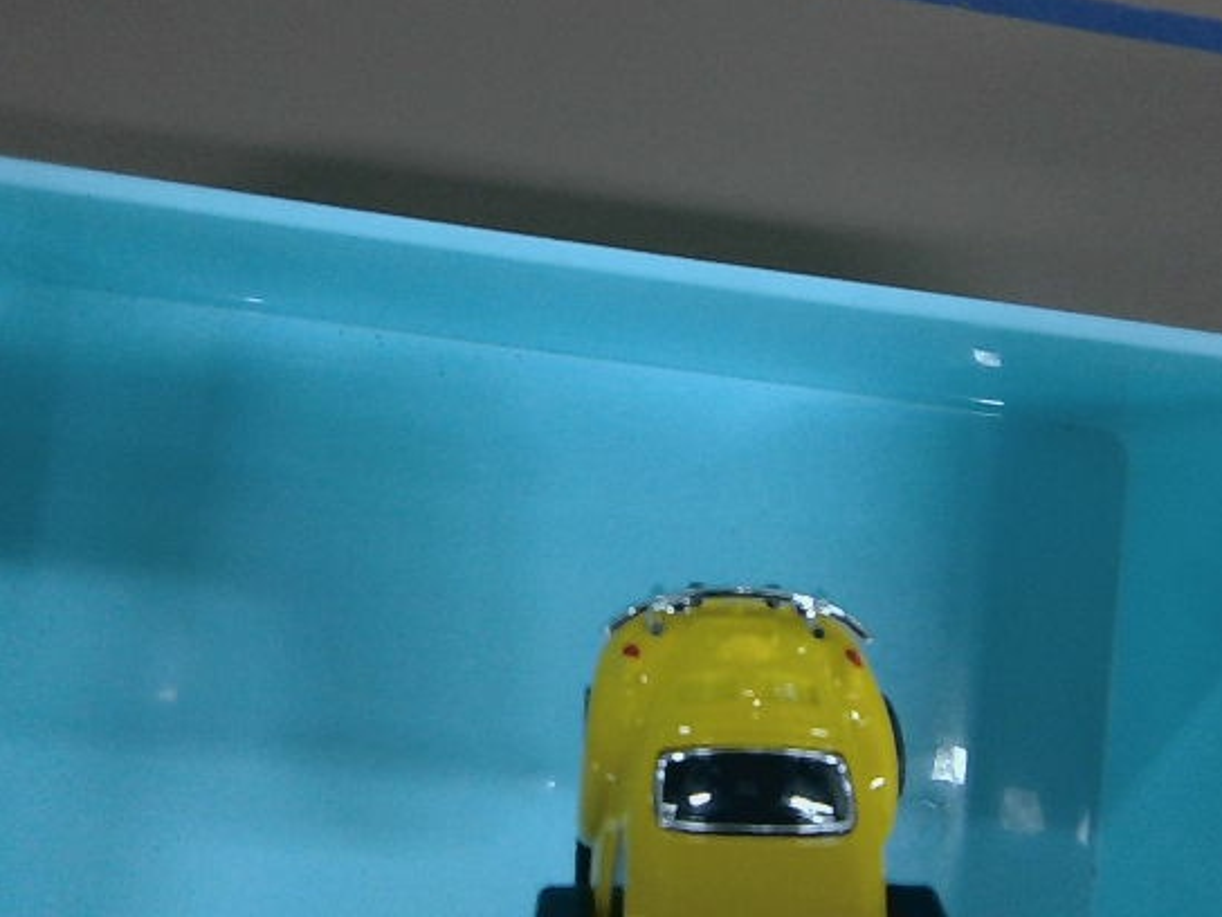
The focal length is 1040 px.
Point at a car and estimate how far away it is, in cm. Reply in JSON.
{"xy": [742, 772], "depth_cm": 12.2}
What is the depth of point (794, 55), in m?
0.27
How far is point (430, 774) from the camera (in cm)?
24.6
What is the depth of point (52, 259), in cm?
21.1
